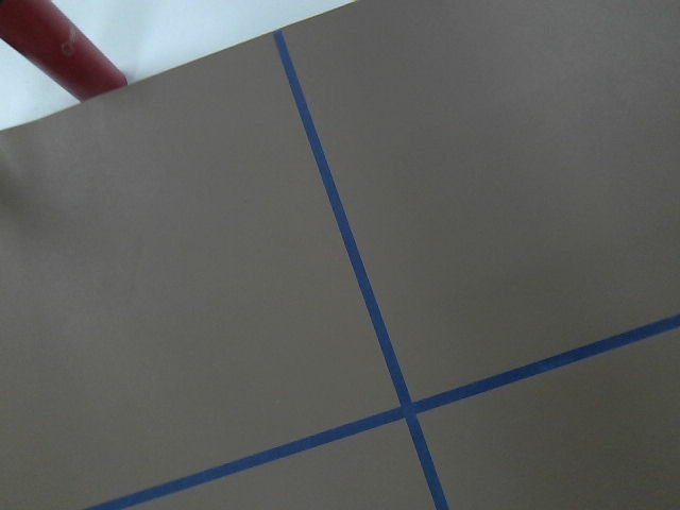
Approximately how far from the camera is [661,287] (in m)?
0.420

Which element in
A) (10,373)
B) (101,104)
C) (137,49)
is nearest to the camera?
(10,373)

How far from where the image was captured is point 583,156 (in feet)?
1.472

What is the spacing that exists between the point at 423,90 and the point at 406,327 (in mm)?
228

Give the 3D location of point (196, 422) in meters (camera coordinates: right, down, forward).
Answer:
(-0.129, 0.146, 0.440)

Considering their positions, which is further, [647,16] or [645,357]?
[647,16]

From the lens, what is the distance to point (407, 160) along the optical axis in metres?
0.465

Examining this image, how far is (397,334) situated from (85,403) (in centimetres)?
29.3

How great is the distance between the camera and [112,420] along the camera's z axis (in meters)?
0.448

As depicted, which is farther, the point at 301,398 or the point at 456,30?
the point at 456,30

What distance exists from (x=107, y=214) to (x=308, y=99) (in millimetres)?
228

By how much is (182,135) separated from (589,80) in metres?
0.396

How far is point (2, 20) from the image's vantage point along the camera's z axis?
416 millimetres

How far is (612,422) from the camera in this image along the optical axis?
0.404 meters

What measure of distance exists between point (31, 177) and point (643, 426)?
61.3cm

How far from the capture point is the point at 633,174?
1.445 ft

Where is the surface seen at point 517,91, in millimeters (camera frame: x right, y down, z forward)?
(168, -157, 467)

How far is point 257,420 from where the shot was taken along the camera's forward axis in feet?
1.425

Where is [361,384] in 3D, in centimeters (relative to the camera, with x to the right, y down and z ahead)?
(1.8, 11.0, 43.1)

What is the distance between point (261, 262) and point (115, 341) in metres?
0.156

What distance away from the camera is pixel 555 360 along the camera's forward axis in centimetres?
41.8

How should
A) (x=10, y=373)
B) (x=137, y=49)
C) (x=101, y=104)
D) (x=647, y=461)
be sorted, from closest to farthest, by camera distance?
(x=647, y=461) → (x=10, y=373) → (x=101, y=104) → (x=137, y=49)
